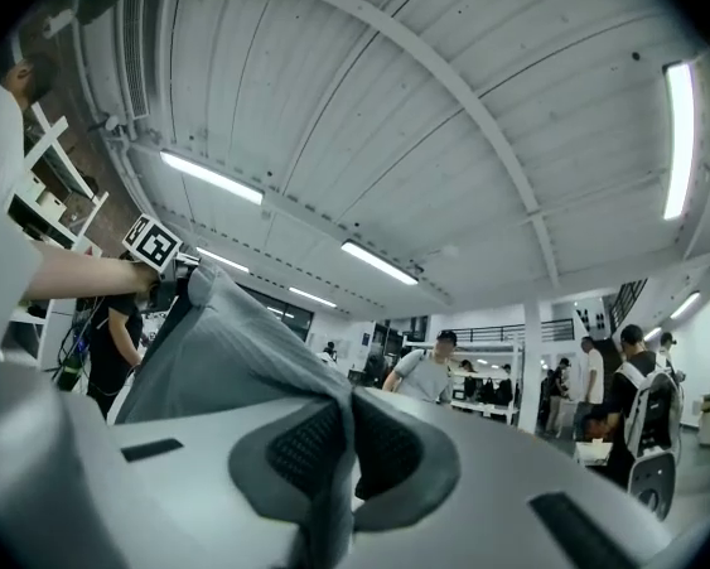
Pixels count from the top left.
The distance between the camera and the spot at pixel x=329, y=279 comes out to 4.3 m.
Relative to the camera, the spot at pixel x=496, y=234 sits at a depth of 1.8 m.
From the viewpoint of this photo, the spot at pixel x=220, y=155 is 1.6 m away.
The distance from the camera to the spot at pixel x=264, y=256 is 3.9 m.
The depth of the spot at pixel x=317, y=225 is 2.3 m.
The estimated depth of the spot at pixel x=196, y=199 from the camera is 2.4 m.
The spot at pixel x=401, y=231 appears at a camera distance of 2.3 m.
